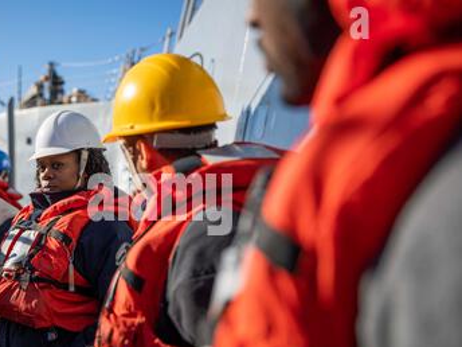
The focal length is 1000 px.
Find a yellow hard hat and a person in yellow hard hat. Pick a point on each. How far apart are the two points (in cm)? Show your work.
Yellow hard hat: at (165, 97), depth: about 253.1 cm
Person in yellow hard hat: at (168, 232), depth: about 220.6 cm
Offset across the image: about 33.6 cm
Depth offset = 253.1 - 220.6 = 32.5 cm
Total distance = sqrt(offset across the image^2 + depth offset^2) = sqrt(33.6^2 + 32.5^2) = 46.7 cm
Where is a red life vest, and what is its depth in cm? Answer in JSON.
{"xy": [147, 291], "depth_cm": 222.4}
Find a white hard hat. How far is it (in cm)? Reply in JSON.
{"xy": [65, 135], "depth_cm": 336.1}
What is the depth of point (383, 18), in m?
1.60
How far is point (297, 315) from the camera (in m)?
1.60
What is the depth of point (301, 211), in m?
1.58
